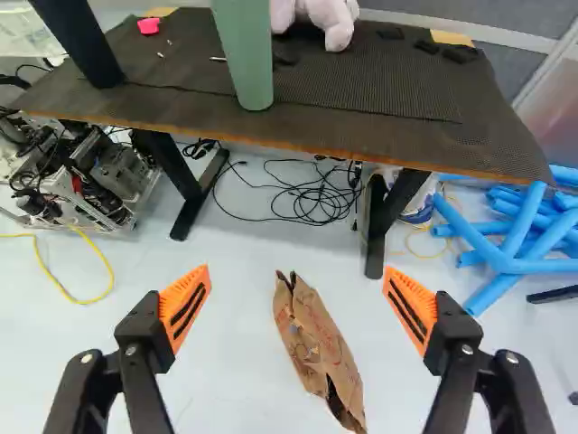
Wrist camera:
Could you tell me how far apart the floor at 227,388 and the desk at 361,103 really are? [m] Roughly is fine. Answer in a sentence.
I'd say 0.92 meters.
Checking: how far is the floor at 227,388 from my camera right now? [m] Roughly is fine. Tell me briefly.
0.72 meters, roughly.
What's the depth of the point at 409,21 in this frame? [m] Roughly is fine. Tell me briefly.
Roughly 0.66 meters from the viewpoint.
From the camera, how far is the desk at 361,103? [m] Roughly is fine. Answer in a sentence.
I'd say 0.44 meters.
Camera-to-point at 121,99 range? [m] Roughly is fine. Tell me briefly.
0.44 meters, roughly.
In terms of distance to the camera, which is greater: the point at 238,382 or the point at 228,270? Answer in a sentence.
That would be the point at 228,270.
